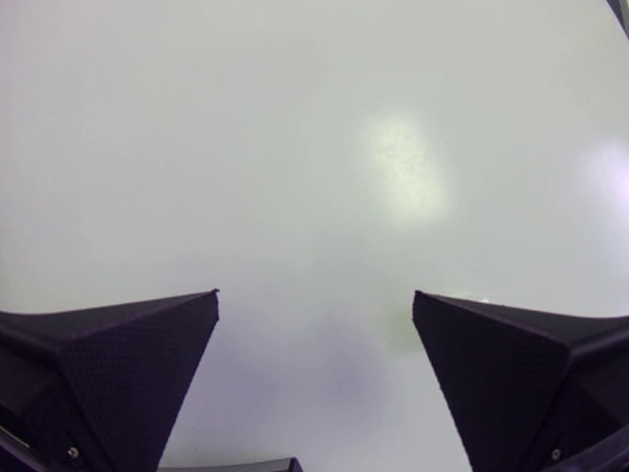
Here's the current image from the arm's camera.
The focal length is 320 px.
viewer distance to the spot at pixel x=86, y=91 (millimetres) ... 212
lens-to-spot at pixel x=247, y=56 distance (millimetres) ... 204
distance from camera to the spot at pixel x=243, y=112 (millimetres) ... 203
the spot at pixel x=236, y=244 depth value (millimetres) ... 200
